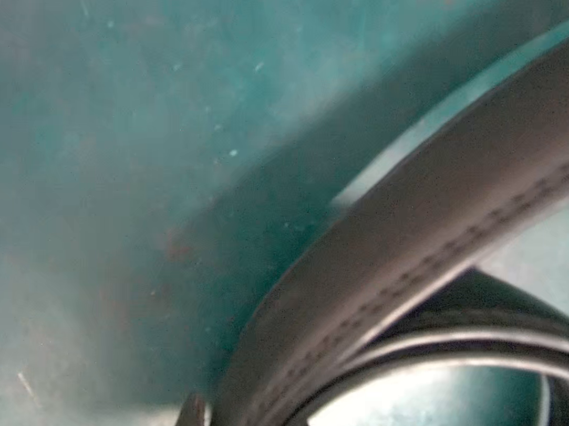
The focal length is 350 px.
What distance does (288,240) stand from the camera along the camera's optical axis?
95mm

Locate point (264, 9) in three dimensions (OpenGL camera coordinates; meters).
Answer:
(-0.005, 0.044, -0.084)

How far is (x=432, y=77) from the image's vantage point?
3.68 inches

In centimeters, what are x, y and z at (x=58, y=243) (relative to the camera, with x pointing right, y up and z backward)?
(-5.9, -0.8, -8.4)

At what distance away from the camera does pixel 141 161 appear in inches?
3.32

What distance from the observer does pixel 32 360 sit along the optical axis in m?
0.088

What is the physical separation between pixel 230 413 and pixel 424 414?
66mm

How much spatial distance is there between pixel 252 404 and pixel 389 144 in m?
0.066

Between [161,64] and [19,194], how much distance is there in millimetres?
48

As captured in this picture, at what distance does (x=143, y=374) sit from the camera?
94 mm

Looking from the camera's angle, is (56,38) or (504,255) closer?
(56,38)

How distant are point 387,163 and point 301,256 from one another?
32mm

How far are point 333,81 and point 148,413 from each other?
99 mm

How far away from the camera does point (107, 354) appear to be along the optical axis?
0.299ft

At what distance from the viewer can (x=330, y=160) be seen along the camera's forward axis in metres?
0.093

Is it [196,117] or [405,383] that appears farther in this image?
[405,383]

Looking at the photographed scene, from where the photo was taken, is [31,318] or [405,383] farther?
[405,383]

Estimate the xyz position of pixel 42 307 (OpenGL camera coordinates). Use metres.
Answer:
(-0.066, -0.024, -0.086)

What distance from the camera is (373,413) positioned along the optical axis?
108 mm

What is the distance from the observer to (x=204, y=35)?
8.2cm
